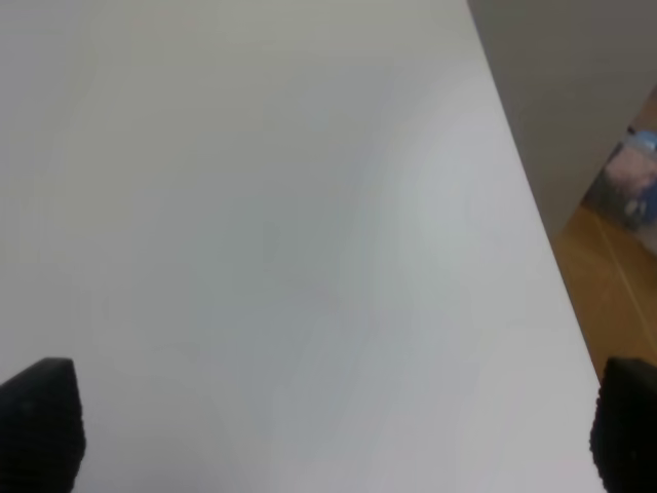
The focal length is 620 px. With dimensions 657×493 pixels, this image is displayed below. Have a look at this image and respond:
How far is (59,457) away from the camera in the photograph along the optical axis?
0.109 metres

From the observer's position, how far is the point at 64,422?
0.363ft

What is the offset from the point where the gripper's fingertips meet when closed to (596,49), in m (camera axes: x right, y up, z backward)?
(0.353, 0.296, -0.707)

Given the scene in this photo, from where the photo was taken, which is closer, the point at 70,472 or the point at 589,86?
the point at 70,472

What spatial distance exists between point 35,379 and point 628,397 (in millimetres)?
102

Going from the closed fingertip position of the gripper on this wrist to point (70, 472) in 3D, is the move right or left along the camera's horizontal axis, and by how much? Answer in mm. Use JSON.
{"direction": "left", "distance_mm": 51}

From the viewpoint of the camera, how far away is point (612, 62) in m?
0.850

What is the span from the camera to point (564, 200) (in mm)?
1114

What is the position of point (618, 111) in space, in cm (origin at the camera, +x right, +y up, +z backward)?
(43.7, 20.8, -93.4)

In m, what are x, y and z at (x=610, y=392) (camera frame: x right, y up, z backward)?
(0.053, -0.026, -0.116)

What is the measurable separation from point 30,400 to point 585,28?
2.784ft

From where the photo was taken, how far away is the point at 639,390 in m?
0.106

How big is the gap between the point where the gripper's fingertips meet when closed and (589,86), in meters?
0.888

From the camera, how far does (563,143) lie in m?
0.980

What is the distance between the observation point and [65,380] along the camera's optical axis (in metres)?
0.113

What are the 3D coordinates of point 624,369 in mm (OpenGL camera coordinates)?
(54, -21, -112)

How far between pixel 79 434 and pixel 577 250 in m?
1.352

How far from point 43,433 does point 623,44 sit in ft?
2.947

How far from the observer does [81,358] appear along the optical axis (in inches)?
13.33

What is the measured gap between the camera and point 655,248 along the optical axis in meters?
1.321

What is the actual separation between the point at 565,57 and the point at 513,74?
0.068 meters
